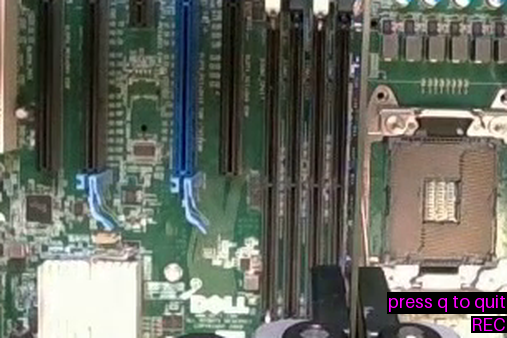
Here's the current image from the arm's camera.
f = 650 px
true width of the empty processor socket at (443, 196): 48 mm
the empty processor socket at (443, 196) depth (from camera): 296 mm
